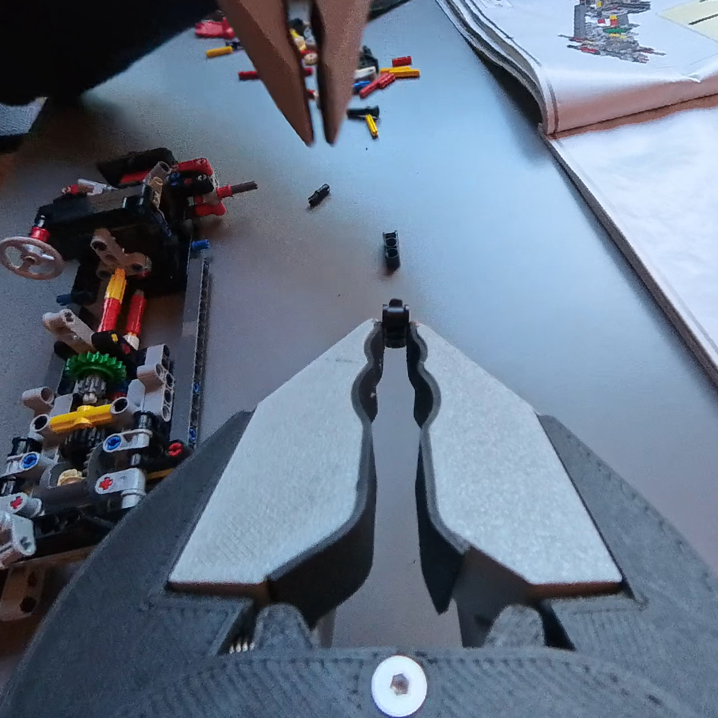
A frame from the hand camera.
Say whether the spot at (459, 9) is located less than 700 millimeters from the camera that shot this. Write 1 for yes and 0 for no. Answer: 1
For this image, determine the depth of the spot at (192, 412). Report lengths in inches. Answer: Close to 8.1 inches.
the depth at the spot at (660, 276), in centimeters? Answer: Its depth is about 20.1 centimeters.
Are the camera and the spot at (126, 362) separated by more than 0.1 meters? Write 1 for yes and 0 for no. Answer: 1
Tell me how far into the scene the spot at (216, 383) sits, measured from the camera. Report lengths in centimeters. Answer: Its depth is about 22.1 centimeters.
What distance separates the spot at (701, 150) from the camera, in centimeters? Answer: Looks like 24.6 centimeters.
